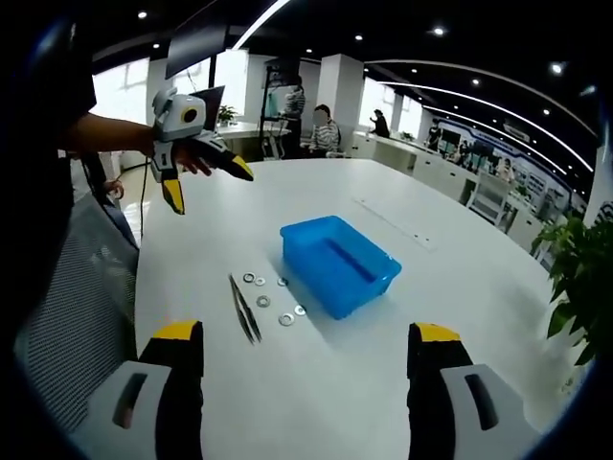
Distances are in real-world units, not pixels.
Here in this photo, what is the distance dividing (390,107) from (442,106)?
1.914 meters

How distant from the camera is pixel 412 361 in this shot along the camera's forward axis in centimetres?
7.9

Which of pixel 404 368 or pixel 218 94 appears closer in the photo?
pixel 404 368

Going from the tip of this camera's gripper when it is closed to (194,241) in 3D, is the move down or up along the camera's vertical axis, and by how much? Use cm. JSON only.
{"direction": "up", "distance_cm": 4.7}

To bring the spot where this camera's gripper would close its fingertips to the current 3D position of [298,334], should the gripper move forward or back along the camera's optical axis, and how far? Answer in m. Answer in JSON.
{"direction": "forward", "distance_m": 0.103}

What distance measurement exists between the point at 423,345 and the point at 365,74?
5.880 metres

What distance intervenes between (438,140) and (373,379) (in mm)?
5230

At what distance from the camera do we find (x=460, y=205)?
0.768 m

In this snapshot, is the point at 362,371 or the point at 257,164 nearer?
the point at 362,371

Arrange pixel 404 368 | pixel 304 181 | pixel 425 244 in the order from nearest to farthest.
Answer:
1. pixel 404 368
2. pixel 425 244
3. pixel 304 181

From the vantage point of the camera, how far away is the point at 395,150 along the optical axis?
2900 mm

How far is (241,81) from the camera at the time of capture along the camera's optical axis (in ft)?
10.271

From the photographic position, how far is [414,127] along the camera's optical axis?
203.99 inches

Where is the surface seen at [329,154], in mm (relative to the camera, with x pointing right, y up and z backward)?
(244, 870, -2085)

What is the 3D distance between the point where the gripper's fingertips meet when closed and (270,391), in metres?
0.117

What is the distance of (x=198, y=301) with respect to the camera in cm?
24.4

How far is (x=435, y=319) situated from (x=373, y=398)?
0.167 meters

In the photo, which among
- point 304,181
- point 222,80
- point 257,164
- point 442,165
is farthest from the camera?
point 222,80

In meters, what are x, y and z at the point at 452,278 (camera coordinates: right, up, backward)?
(0.304, -0.092, -0.338)

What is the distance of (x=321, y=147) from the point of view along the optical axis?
2145 millimetres

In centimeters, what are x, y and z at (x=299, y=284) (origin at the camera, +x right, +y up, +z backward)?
(-1.3, -7.5, -30.1)

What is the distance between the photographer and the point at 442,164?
2023mm

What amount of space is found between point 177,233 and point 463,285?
0.609 m

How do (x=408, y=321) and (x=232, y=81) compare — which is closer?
(x=408, y=321)

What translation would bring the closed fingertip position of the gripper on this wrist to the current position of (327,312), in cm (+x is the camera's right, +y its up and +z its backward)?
(2.2, -4.5, -13.5)

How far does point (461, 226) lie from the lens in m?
0.564

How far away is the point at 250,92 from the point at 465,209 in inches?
170.03
